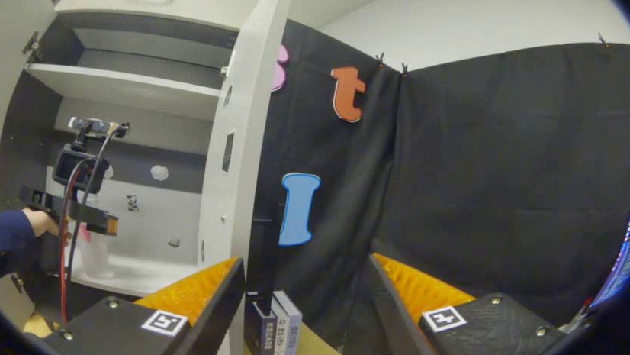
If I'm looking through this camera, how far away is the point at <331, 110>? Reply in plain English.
Close to 80.7 cm.
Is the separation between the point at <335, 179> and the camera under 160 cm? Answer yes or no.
Yes.
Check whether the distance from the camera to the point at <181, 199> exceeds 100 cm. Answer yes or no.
No.
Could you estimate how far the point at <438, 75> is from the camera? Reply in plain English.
Close to 80.2 cm.
